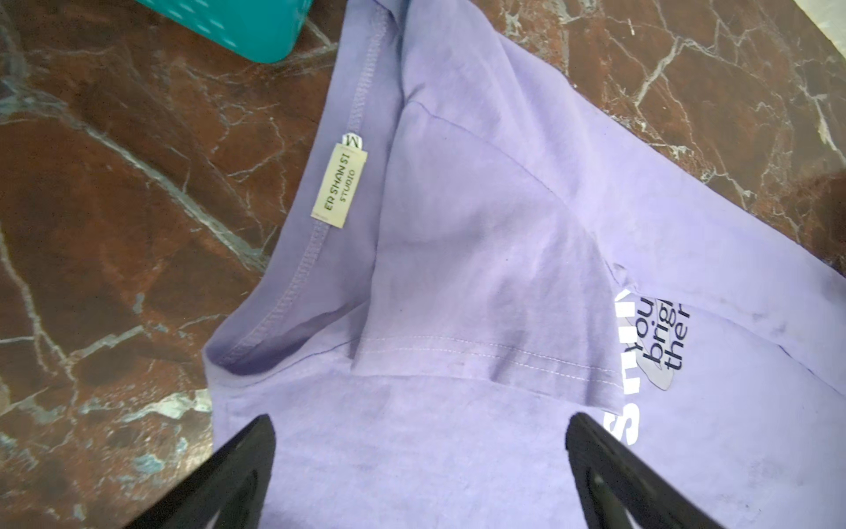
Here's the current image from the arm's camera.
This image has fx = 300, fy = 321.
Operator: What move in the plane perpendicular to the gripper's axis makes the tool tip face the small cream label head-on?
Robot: 3.7 cm left and 6.0 cm up
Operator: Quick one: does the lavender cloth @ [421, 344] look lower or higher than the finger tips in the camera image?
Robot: higher
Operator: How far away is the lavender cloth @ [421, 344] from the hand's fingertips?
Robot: roughly 6.9 cm
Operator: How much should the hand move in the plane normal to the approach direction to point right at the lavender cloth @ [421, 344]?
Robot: 0.2 cm right and 2.2 cm down
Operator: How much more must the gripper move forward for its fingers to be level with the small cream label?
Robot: roughly 9.7 cm
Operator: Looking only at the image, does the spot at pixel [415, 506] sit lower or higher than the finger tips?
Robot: lower
